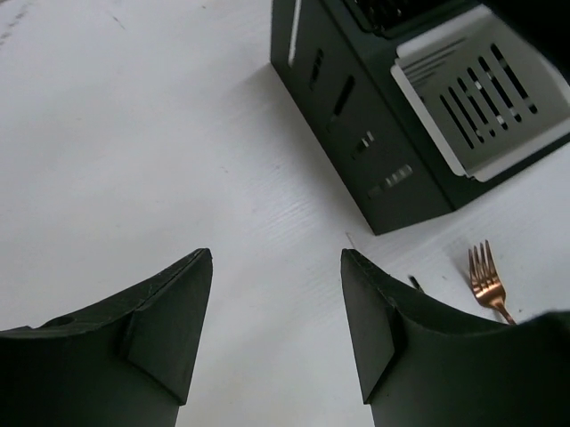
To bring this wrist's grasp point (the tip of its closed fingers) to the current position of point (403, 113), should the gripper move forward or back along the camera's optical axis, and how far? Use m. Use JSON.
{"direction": "forward", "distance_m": 0.036}

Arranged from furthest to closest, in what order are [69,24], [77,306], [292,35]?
1. [69,24]
2. [77,306]
3. [292,35]

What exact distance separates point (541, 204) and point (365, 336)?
0.31 m

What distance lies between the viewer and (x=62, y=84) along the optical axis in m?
0.30

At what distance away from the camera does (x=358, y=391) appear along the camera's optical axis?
0.28 metres

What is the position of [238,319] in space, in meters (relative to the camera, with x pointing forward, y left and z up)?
(0.286, 0.041, -0.083)

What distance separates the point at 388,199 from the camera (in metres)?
0.24

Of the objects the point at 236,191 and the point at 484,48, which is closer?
the point at 484,48

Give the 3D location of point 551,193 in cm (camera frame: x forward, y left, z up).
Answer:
(32.3, -24.8, 2.3)

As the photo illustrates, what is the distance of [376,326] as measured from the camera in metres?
0.09

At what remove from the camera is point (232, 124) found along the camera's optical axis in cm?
31.1

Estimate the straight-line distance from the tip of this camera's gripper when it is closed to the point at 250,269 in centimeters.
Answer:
14.8

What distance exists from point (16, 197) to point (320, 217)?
0.839ft

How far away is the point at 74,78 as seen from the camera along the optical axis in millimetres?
306

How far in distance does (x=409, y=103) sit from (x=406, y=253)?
156mm

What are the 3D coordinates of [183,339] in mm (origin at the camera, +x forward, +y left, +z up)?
(110, 33, -38)

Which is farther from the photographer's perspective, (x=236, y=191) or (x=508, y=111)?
(x=236, y=191)

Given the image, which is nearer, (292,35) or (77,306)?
(292,35)

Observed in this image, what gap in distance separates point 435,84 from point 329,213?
0.13 metres

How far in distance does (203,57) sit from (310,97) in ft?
0.38

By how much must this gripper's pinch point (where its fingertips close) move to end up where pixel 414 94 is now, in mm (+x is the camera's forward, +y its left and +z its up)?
(35, -73, 82)

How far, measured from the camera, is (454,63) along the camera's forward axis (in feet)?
0.80

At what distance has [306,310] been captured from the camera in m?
0.29

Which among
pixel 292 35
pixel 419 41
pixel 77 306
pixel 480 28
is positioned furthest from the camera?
pixel 77 306

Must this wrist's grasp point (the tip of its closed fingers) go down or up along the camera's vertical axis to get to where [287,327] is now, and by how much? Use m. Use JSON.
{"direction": "down", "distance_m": 0.074}

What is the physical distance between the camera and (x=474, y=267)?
30.6 cm

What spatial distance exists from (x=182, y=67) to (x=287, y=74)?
98mm
